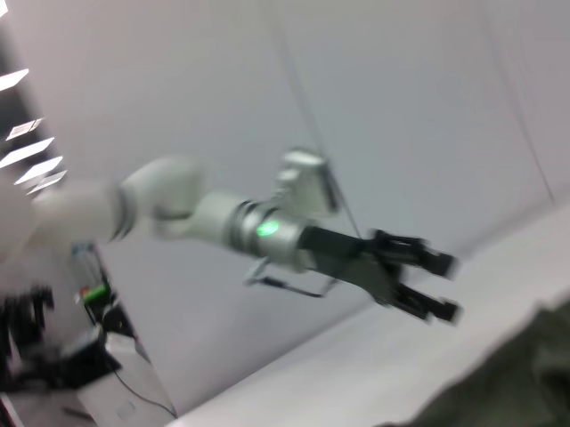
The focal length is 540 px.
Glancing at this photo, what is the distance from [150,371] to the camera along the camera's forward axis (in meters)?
1.700

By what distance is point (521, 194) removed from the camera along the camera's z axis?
102.1cm

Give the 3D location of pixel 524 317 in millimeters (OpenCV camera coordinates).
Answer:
(256, 111, 596)

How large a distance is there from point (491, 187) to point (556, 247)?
0.838 feet

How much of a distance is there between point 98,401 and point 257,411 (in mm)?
1163

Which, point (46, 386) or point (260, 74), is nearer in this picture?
point (260, 74)

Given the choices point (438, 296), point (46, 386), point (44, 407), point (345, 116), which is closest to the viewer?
point (438, 296)

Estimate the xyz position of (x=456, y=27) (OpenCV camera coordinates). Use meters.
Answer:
(0.305, -0.348, 1.002)

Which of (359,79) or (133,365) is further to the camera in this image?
(133,365)

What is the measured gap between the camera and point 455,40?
1.001 metres

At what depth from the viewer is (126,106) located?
2.771ft

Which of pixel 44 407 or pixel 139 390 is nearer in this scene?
pixel 139 390

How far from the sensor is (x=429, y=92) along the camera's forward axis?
3.227ft

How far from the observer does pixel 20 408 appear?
3014 mm

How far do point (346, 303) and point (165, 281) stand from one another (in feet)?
1.004

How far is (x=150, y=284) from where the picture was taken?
0.838 metres

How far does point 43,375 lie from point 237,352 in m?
1.096

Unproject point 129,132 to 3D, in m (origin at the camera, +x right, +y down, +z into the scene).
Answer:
(-0.250, -0.131, 0.844)

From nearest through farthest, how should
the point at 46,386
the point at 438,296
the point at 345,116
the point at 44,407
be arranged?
1. the point at 438,296
2. the point at 345,116
3. the point at 46,386
4. the point at 44,407

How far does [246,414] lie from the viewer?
71.0cm

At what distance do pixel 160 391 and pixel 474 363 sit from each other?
135.6 centimetres

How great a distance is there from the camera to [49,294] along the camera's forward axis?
7.161 feet

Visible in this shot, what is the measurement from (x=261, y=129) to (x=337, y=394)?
0.456 m
